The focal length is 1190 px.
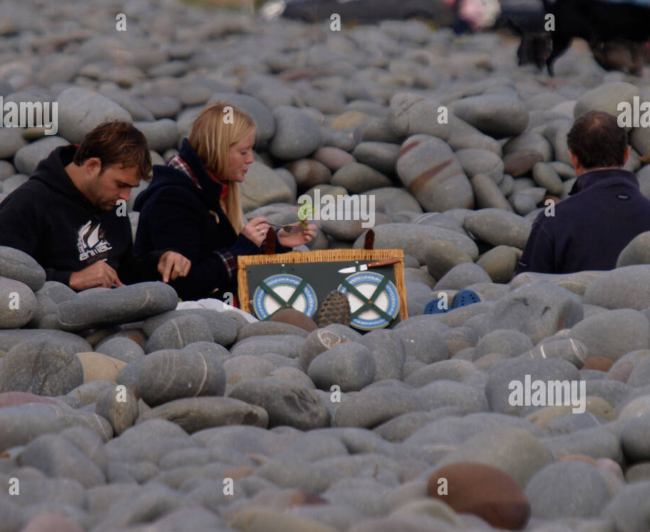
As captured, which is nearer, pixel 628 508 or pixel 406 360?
pixel 628 508

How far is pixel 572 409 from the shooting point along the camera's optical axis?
3.61 m

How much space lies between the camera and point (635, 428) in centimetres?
321

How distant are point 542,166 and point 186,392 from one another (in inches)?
191

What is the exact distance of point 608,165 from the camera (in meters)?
5.77

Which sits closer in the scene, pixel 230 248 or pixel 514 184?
pixel 230 248

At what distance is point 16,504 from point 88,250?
2.51 metres

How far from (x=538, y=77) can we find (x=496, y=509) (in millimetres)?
8950

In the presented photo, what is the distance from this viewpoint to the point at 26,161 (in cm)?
816

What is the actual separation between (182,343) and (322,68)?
6.77m

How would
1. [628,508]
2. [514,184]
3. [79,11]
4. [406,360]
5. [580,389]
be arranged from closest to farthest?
1. [628,508]
2. [580,389]
3. [406,360]
4. [514,184]
5. [79,11]

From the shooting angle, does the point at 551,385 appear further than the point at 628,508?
Yes

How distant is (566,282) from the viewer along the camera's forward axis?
5.14 m

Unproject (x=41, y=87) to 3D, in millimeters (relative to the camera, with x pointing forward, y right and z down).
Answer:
(10206, -2429, -1528)

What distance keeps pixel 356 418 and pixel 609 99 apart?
196 inches

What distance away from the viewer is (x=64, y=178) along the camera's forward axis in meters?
5.16

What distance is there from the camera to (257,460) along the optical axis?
10.7 feet

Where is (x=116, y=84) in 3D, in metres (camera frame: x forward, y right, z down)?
(10.15, -1.77, -1.54)

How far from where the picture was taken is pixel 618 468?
124 inches

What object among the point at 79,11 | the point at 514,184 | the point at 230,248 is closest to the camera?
the point at 230,248

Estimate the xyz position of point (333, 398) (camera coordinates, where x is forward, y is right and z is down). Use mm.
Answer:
(3845, 29, 425)

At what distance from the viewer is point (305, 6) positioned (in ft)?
59.2

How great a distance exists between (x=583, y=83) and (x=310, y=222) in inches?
191
